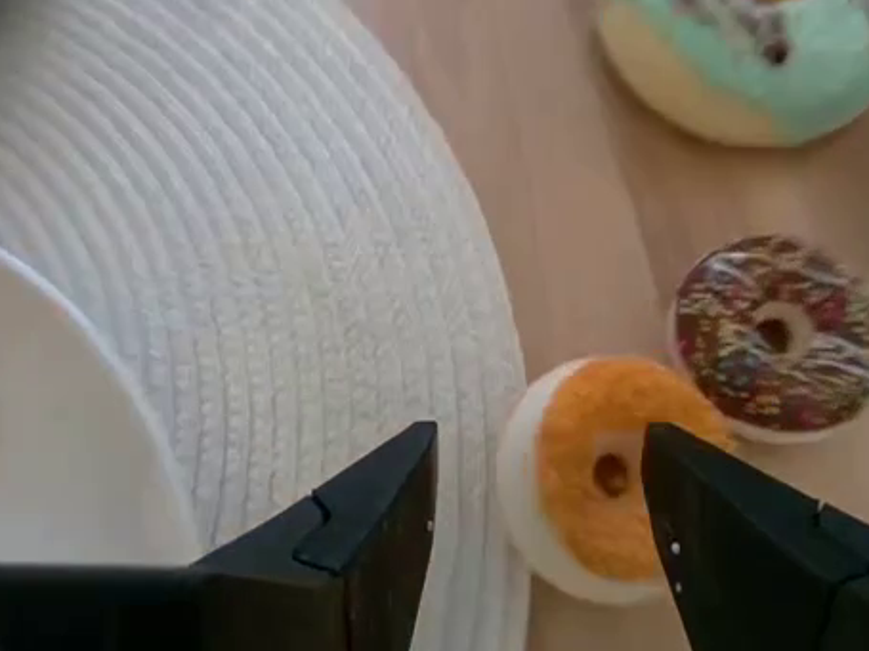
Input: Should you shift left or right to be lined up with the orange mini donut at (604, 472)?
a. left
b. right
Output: b
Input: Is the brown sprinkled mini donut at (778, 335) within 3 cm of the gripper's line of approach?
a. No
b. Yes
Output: a
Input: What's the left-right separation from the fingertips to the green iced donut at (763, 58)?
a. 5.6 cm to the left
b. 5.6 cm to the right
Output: b
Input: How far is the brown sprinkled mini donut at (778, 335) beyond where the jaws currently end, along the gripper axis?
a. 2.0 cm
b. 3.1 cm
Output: b
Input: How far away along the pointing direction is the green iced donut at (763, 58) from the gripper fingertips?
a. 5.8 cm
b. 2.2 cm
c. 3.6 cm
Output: a
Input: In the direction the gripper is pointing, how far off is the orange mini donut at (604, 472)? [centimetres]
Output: 0.6 cm
